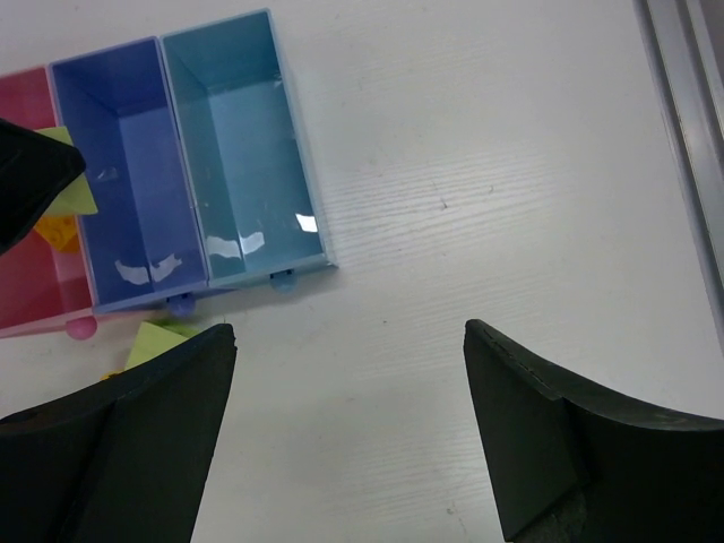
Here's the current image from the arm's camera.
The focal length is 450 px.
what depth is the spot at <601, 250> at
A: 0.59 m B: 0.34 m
B: 0.34 m
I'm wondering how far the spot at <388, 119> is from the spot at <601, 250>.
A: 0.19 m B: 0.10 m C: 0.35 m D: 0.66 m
A: 0.19 m
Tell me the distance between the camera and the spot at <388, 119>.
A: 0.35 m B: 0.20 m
A: 0.35 m
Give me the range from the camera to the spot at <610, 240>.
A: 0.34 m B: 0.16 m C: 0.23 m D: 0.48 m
A: 0.34 m
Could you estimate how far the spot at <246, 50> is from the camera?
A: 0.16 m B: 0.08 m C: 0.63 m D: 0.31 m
D: 0.31 m
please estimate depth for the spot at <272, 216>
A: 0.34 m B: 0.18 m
A: 0.34 m
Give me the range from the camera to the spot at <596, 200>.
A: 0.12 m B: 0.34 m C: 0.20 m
B: 0.34 m
